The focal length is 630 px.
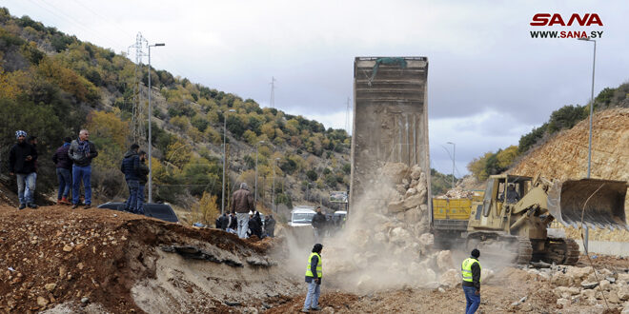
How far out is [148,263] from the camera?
1010 cm

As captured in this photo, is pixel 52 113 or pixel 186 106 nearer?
pixel 52 113

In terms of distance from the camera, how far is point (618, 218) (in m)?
16.1

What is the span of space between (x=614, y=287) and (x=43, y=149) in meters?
23.6

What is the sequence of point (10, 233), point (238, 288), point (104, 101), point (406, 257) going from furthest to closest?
point (104, 101) > point (406, 257) > point (238, 288) > point (10, 233)

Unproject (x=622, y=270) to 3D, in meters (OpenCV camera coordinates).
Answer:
(8.42, 3.11, 17.14)

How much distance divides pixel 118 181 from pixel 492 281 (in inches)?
1101

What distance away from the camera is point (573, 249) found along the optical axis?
17781mm

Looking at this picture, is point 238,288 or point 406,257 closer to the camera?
point 238,288

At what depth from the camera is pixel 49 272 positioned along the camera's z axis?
8.88 meters

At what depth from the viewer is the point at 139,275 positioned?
31.8 feet

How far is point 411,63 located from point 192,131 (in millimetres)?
49907

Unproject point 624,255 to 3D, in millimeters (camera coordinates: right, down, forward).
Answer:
(13450, 4277, 27219)

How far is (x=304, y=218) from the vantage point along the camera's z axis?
28828 mm

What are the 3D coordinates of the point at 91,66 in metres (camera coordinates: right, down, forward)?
(-24.33, -9.95, 68.62)

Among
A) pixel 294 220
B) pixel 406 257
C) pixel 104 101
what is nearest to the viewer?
pixel 406 257

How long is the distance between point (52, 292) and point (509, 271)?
11386 millimetres

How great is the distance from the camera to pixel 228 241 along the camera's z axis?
511 inches

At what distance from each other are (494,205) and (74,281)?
43.1 ft

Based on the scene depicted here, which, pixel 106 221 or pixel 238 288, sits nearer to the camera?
pixel 106 221

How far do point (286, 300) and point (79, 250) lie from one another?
4.97 metres

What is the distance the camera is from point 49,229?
9.73 meters

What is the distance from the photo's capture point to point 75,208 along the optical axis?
36.3ft
